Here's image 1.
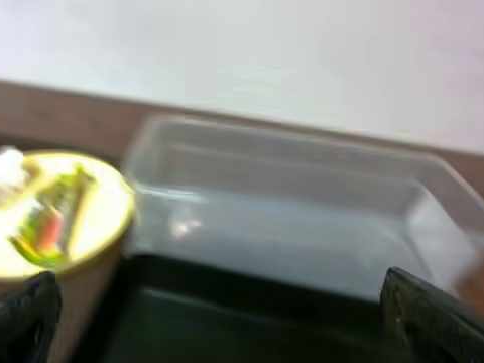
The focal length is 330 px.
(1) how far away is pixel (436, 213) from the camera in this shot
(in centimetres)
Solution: 36.0
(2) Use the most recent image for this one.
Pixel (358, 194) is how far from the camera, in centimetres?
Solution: 40.3
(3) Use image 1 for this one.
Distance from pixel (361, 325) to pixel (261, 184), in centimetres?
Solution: 17.8
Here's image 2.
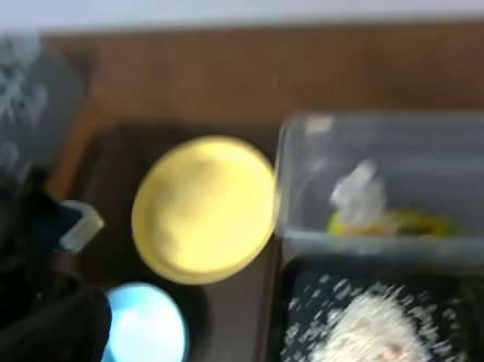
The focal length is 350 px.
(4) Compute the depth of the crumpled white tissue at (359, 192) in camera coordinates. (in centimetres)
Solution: 37.8
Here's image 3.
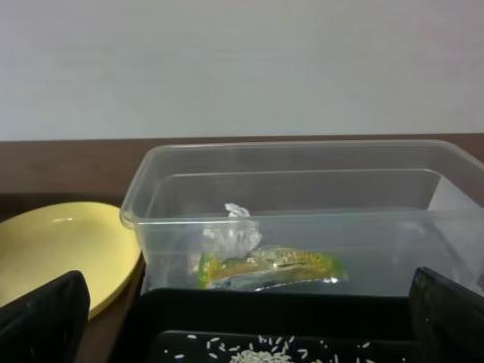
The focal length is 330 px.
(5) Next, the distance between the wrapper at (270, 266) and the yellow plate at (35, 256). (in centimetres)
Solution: 25.3
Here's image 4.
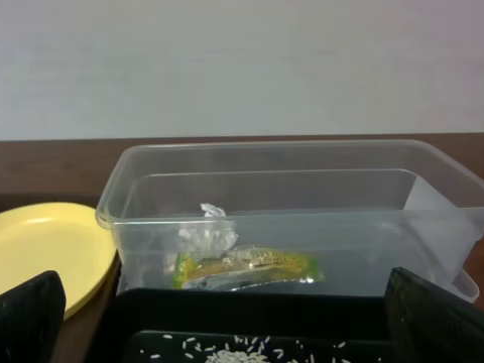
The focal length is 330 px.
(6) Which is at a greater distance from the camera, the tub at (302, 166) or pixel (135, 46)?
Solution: pixel (135, 46)
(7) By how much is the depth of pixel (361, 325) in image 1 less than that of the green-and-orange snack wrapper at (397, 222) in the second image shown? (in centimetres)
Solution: 9.0
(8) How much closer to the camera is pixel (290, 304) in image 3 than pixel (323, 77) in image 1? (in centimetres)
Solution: 34.1
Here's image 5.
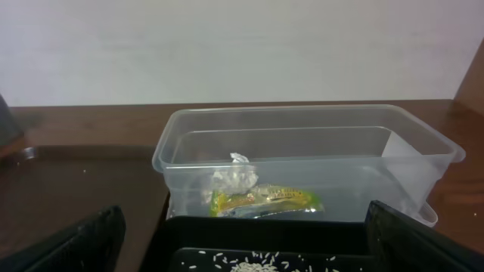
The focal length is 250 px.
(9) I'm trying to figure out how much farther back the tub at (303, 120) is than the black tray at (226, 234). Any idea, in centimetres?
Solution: 9.3
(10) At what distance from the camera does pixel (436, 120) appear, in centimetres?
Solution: 52.3
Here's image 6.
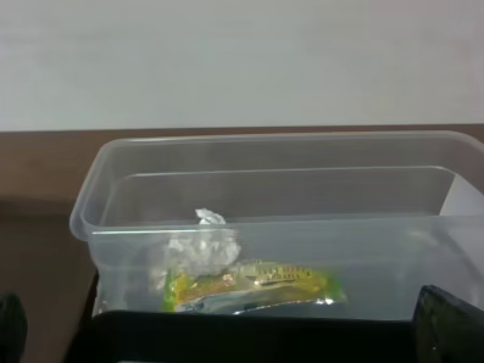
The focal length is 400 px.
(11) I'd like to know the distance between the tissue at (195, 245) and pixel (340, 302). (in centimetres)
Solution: 11.6
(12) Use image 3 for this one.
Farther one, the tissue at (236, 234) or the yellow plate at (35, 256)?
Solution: yellow plate
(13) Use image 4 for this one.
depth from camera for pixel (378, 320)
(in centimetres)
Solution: 25.7
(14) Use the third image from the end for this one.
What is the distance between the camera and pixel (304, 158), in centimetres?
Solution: 35.6
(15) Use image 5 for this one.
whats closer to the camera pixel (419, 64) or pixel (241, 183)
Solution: pixel (241, 183)
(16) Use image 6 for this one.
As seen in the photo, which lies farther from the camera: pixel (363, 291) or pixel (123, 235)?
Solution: pixel (363, 291)
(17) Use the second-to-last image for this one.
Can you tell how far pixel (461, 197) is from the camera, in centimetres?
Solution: 32.7
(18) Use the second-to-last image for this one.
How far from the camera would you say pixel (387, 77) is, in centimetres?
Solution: 59.6
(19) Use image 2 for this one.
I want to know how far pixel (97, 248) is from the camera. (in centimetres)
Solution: 47.1
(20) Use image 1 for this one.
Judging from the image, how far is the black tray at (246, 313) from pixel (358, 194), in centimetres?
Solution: 20.3
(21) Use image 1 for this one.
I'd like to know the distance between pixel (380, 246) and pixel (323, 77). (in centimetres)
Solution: 33.1
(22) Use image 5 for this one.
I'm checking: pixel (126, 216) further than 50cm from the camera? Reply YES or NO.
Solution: NO
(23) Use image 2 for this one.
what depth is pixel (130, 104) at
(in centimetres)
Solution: 58.0
